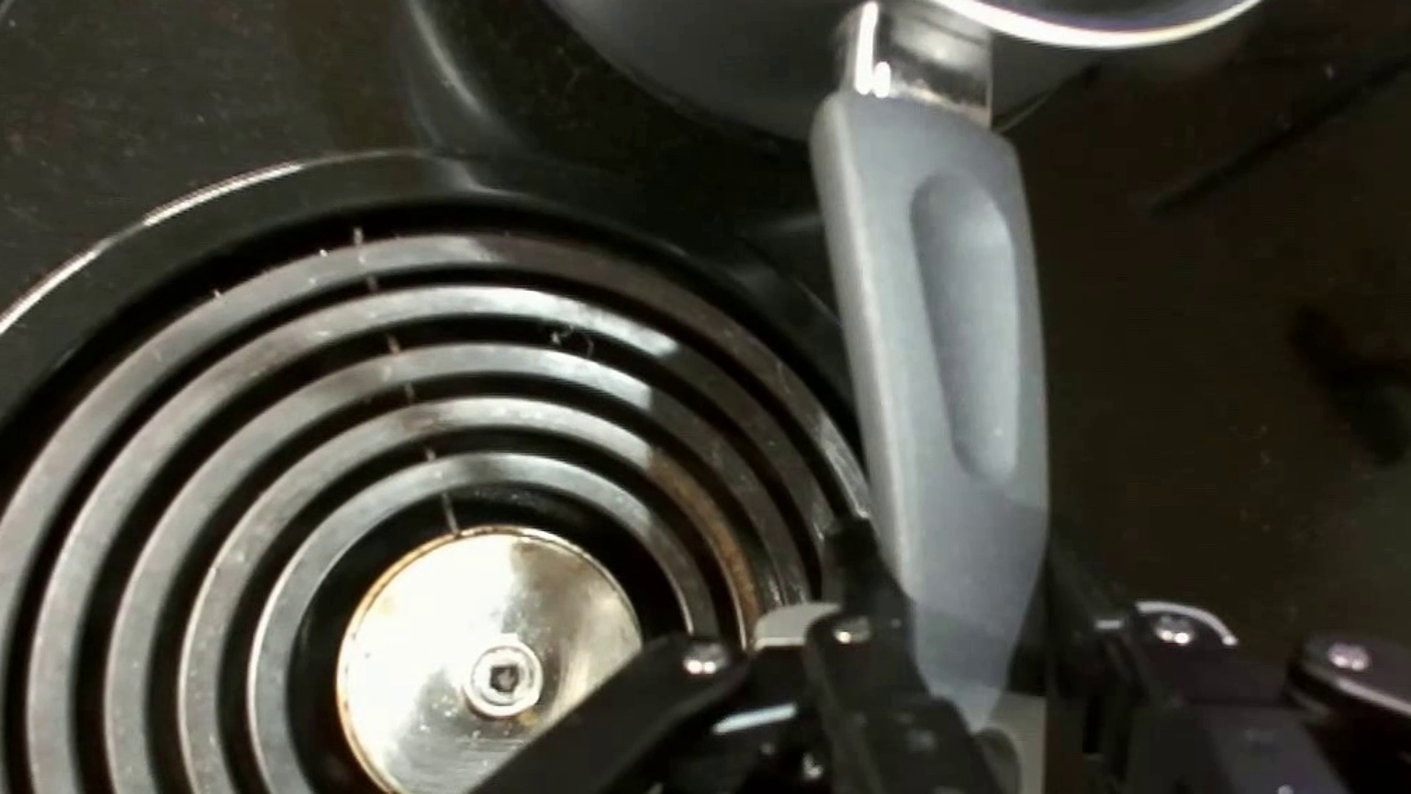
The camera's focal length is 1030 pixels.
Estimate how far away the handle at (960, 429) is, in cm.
16.4
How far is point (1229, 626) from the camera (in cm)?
29.6
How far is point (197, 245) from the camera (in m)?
0.207
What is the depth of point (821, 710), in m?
0.116
